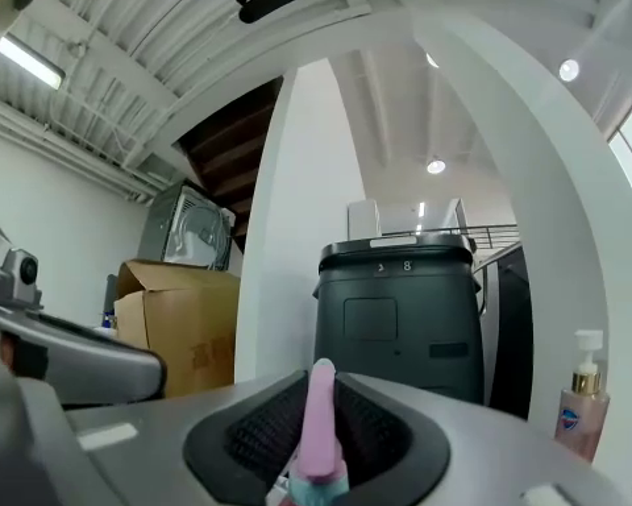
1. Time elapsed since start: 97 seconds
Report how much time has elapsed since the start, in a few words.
97 seconds
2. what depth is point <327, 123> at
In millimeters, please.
roughly 1575mm
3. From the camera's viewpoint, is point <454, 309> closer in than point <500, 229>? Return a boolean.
true
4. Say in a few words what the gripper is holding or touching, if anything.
A pink and teal object
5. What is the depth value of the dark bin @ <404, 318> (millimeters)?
roughly 503mm
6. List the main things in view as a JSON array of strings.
["gripper", "pink and teal object", "dark bin", "cardboard box", "pump bottle", "metal railing", "ceiling lights", "white walls"]
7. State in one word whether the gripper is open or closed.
Closed
